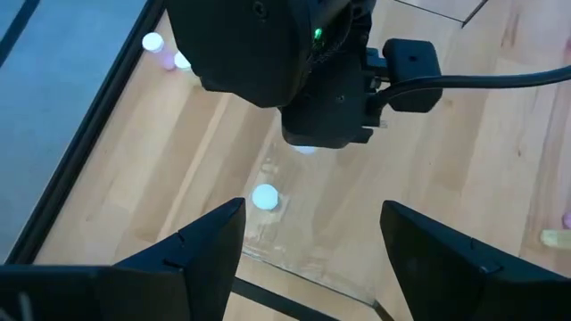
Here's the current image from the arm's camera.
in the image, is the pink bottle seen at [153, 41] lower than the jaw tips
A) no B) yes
A

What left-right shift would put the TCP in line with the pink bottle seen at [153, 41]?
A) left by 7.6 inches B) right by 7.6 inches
A

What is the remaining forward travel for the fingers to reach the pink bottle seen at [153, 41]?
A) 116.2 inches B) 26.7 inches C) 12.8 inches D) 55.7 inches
C

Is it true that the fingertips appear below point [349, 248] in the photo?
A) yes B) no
B

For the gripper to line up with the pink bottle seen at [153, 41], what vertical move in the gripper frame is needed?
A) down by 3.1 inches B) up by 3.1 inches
B

